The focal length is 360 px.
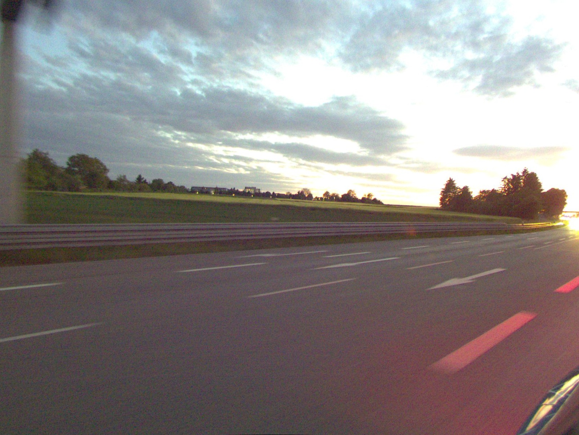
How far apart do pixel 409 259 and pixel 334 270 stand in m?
4.38

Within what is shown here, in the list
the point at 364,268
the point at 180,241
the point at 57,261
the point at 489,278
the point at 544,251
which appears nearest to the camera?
the point at 489,278

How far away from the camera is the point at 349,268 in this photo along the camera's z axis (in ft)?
34.9

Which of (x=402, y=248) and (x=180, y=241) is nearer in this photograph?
(x=180, y=241)

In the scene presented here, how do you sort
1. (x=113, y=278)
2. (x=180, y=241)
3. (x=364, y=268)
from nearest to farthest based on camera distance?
1. (x=113, y=278)
2. (x=364, y=268)
3. (x=180, y=241)

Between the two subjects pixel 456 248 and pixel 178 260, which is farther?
pixel 456 248

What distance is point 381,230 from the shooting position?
2502 cm

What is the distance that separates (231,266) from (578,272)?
9855 millimetres

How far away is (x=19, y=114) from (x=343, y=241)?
16273 millimetres

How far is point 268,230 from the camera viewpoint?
17697 mm

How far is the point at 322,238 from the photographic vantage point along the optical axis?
23279mm

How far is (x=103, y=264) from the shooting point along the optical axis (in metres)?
10.6

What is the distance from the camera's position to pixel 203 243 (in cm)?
1724

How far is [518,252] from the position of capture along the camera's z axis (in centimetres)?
1626

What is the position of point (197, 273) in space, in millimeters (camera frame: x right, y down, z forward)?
(-2394, 1386, 9185)

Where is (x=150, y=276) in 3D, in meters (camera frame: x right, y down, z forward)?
(-3.35, 1.36, 8.51)

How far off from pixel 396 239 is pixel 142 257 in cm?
1670

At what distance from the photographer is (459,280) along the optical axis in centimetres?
879

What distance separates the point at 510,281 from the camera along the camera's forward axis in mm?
8822

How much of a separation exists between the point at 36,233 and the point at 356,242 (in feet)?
51.7

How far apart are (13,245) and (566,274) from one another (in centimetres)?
1570

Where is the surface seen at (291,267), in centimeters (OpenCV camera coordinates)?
(4, 139, 1038)

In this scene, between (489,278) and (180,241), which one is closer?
(489,278)
